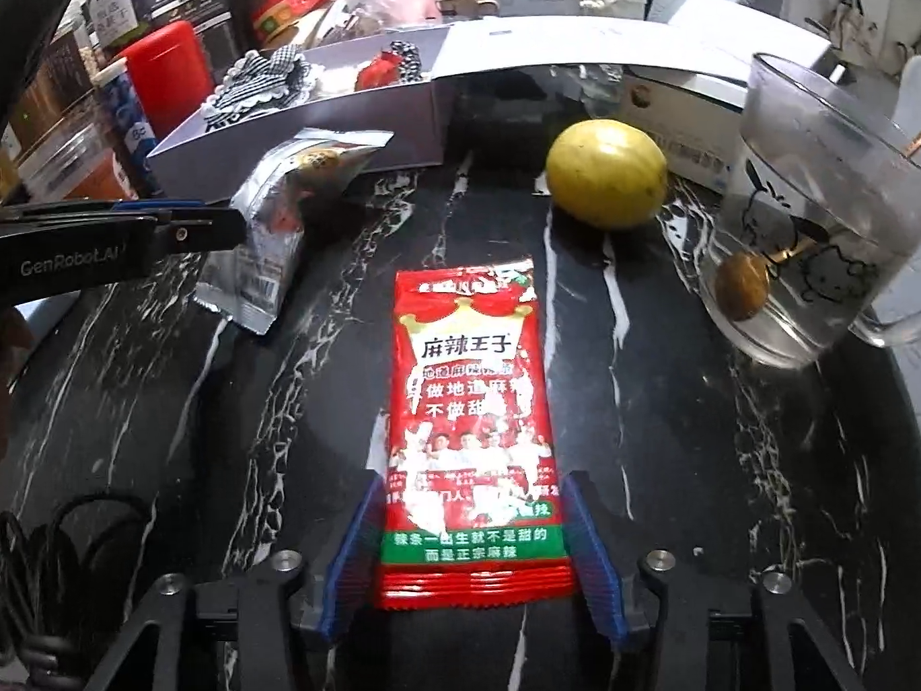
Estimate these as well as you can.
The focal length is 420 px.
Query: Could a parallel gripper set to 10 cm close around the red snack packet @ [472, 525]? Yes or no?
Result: yes
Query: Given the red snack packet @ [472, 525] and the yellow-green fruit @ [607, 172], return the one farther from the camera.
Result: yellow-green fruit
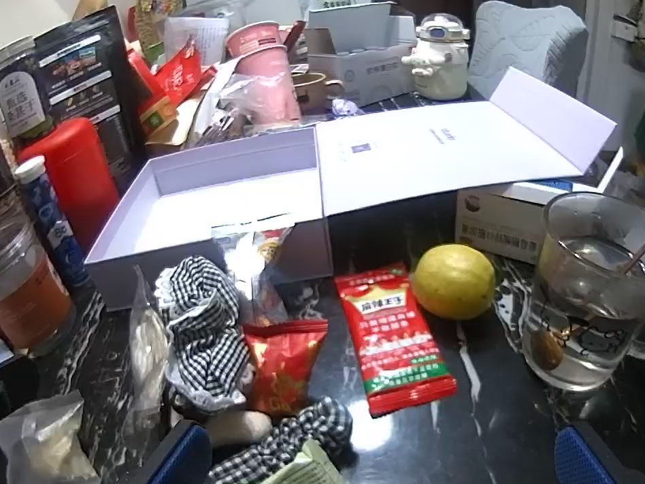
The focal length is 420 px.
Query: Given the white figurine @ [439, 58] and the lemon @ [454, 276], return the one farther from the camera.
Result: white figurine
